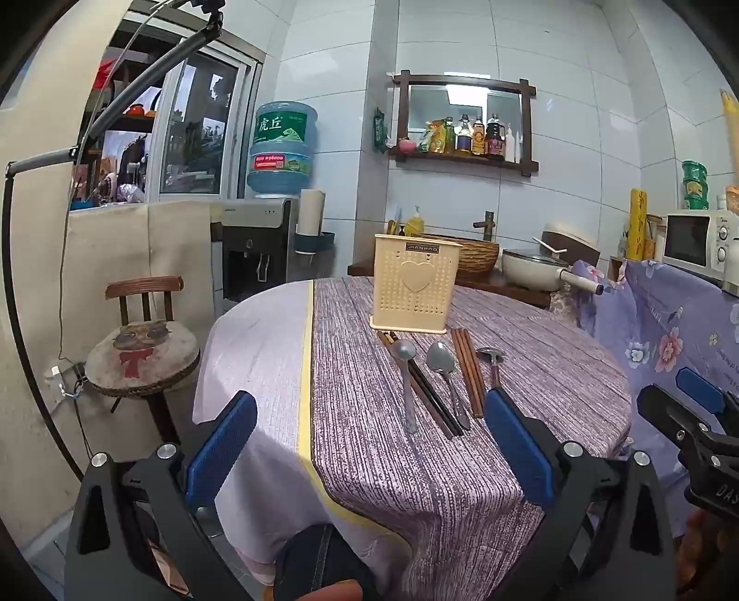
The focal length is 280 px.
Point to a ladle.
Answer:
(491, 358)

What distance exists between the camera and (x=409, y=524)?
0.593 ft

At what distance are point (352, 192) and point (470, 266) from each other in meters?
0.56

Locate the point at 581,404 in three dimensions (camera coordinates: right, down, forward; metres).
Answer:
(0.264, 0.118, 0.268)

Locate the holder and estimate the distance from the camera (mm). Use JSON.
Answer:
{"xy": [415, 282], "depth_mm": 448}

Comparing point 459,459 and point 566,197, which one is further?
point 566,197

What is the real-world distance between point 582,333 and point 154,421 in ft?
3.64

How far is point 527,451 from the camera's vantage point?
0.07 metres

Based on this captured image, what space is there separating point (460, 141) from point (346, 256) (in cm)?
80.0

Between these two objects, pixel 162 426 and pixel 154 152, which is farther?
pixel 154 152

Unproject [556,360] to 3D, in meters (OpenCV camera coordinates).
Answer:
(0.303, 0.082, 0.385)

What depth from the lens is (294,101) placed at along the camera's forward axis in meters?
1.03

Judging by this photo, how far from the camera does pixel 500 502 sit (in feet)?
0.54

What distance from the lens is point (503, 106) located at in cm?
107.8

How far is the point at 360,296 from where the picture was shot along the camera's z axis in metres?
0.66

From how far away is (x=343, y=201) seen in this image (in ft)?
3.63

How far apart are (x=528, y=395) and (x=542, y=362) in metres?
0.12

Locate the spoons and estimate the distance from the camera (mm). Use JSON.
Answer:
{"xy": [405, 370], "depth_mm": 338}

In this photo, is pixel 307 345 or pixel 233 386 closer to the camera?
pixel 233 386

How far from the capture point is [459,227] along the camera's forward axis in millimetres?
1350
